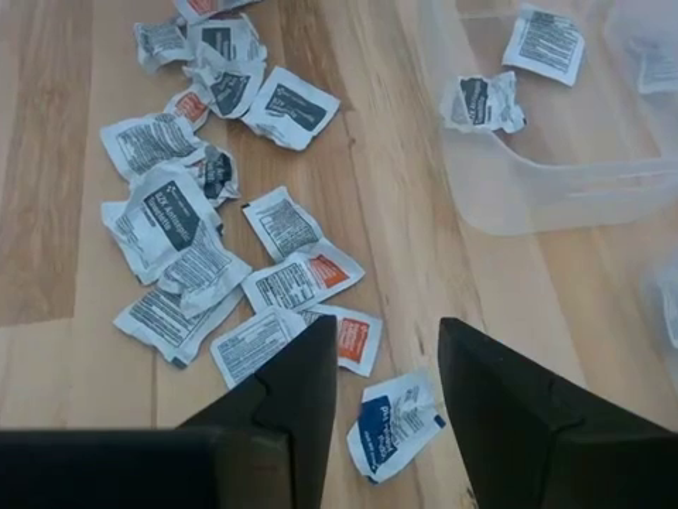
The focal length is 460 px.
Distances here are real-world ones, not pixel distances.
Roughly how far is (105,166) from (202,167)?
0.066 metres

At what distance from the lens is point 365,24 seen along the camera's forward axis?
1.095 feet

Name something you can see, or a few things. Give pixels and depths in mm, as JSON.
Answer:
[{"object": "blue-printed packet", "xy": [394, 423], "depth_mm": 221}]

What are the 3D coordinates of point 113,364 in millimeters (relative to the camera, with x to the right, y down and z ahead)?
(-115, 56, 235)

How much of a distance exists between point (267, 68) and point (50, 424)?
247 millimetres

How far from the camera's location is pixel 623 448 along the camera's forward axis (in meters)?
0.046

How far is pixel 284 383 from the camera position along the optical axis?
0.071 m

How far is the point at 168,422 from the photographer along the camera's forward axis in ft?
0.735

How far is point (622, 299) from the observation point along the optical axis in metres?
0.253

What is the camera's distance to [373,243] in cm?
26.5

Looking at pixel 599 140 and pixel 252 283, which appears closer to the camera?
pixel 252 283

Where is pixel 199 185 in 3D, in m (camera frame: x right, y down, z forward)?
(-0.080, -0.039, 0.264)

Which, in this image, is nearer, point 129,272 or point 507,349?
point 507,349

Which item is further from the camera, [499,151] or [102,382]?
[499,151]

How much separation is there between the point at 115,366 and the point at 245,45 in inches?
8.79

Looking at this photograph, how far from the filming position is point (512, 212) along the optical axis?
0.273m

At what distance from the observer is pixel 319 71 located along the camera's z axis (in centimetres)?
31.5

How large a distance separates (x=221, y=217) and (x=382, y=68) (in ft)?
0.503
